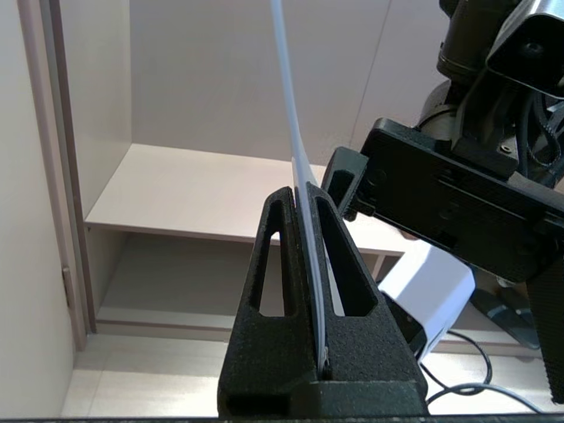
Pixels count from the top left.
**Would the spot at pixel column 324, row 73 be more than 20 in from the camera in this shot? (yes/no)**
yes

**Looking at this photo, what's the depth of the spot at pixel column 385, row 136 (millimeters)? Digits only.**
184

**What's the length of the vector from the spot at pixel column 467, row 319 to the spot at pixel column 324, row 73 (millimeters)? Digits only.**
957

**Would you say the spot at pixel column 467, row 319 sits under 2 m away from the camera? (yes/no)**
yes

